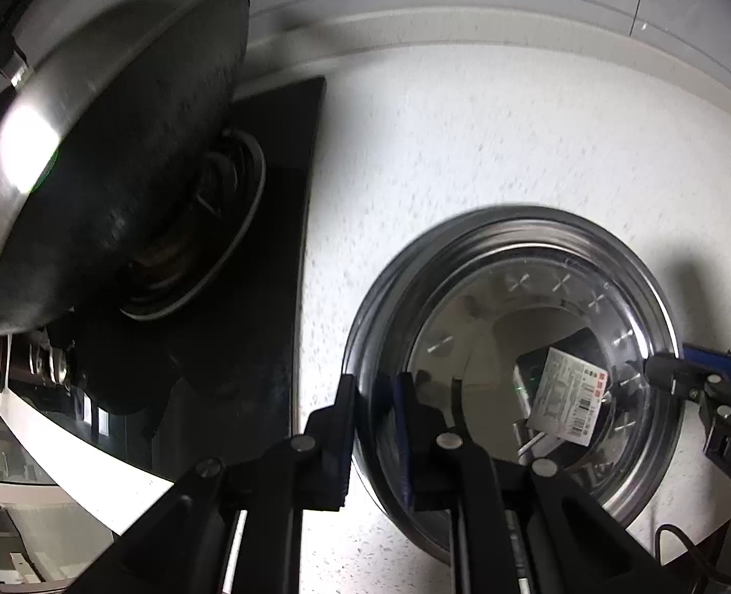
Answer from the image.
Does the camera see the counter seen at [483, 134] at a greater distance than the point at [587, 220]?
Yes

